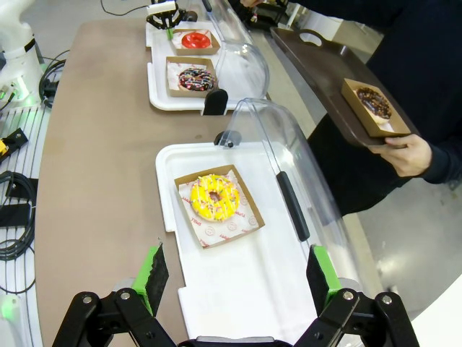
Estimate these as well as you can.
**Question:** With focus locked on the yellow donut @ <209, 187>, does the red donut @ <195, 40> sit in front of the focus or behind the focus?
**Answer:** behind the focus

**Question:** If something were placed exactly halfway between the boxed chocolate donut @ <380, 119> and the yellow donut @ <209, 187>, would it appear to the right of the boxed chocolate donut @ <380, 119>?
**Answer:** no

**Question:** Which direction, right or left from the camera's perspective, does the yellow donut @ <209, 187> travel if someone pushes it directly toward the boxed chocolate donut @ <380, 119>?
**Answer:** right

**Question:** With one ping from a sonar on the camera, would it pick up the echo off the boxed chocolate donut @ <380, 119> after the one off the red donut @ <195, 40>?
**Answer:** no

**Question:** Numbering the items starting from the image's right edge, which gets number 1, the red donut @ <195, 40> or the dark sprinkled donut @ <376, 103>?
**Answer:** the dark sprinkled donut

